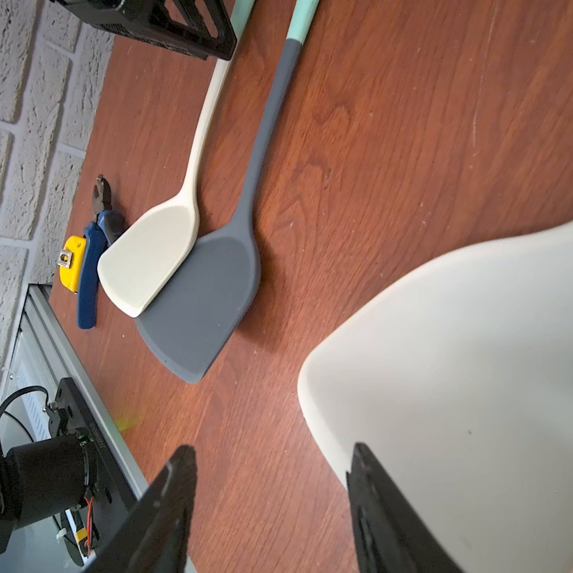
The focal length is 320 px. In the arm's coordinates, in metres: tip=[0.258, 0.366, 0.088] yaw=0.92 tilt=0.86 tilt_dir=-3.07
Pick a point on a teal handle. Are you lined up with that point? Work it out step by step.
Teal handle: at (297, 32)
Where the gripper would land, going straight down: (320, 440)
Offset right in the image ≈ -0.034 m
Offset up in the image ≈ 0.204 m
Image right, in the arm's axes = (cos(yaw), sin(yaw)) = (cos(0.92), sin(0.92)) = (0.606, 0.796)
Image up, in the arm's axes = (-sin(yaw), cos(yaw)) = (-0.796, 0.606)
Move = offset right × image right + offset up × image up = -0.034 × (0.606, 0.796) + 0.204 × (-0.796, 0.606) = (-0.183, 0.097) m
Target = tip + move = (0.258, 0.366) + (-0.183, 0.097) = (0.075, 0.463) m
Length of the move = √((-0.183)² + 0.097²) = 0.207 m
Lined up (within 0.02 m)? 0.207 ≥ 0.02, so no
